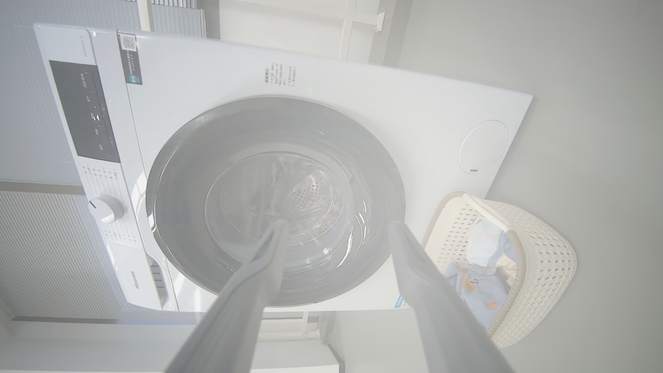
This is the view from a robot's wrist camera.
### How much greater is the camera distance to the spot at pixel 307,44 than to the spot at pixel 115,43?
0.759 m

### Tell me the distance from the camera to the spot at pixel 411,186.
0.517 m

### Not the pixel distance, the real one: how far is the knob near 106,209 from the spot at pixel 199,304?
0.290 m

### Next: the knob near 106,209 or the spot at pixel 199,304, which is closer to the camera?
The knob near 106,209

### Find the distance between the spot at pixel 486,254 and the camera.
0.485 m

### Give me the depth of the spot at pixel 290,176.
0.537 m

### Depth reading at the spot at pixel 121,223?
0.505 m

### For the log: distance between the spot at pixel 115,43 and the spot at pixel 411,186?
0.529 m

